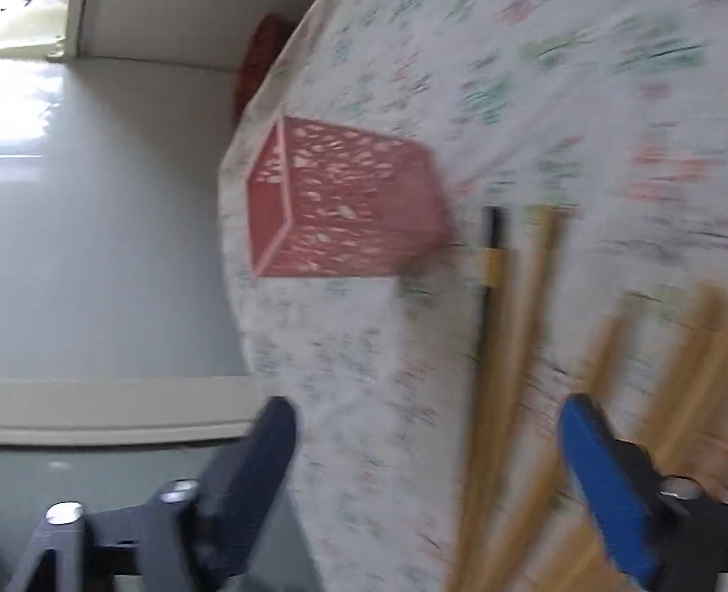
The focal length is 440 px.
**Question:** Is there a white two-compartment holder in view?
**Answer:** no

**Question:** Where along the depth axis is the black chopstick at <490, 299>, counting from the camera? Answer in a sentence.
**Answer:** Seen from the camera, the black chopstick at <490, 299> lies at a depth of 8.8 in.

**Question:** Does this frame include the wooden chopsticks?
**Answer:** yes

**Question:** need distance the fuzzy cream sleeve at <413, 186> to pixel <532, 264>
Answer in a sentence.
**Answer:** No fuzzy cream sleeve in view, so I can't say.

**Question:** Distance between pixel <96, 335> and the pink holder at <343, 206> please
Answer in a sentence.
**Answer:** distance from pixel <96, 335> to the pink holder at <343, 206> is roughly 21.9 in

